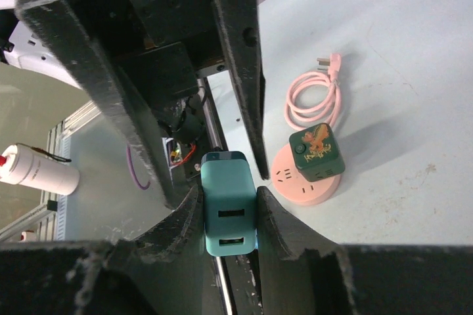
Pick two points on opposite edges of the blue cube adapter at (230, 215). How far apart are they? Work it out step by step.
Real span: about 5.4 cm
Opposite edges: (226, 152), (233, 254)
Span in pixels = sqrt((233 - 226)^2 + (254 - 152)^2) = 102 px
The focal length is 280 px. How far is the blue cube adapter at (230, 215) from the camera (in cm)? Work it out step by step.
Distance = focal length * real span / span in pixels = 280 * 5.4 / 102 = 14.8 cm
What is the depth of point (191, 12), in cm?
14.8
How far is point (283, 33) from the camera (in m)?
0.581
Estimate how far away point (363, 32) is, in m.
0.490
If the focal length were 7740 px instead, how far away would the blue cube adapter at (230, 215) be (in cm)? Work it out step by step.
Distance = focal length * real span / span in pixels = 7740 * 5.4 / 102 = 409.8 cm
